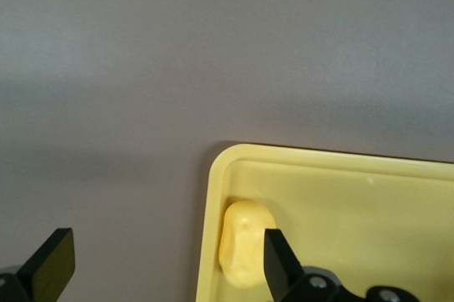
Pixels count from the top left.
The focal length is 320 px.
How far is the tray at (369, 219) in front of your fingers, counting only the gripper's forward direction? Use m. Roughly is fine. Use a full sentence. The tray at (369, 219) lies ahead of the gripper tips, along the gripper axis, by 0.17 m.
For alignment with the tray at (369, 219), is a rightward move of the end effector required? Yes.
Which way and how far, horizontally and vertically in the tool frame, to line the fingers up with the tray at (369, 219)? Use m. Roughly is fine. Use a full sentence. To line the gripper up with the tray at (369, 219) in its own frame, it should move 0.20 m right and 0.05 m down.
